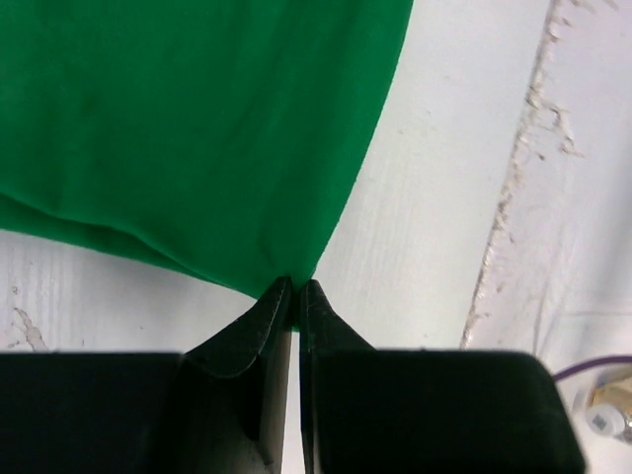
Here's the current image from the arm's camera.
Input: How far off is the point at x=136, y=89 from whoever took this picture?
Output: 15.7 cm
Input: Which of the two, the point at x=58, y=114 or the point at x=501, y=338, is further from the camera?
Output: the point at x=501, y=338
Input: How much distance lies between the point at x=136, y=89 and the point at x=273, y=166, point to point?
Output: 6.4 cm
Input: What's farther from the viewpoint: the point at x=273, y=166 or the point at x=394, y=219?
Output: the point at x=394, y=219
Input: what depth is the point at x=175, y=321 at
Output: 20.3 cm
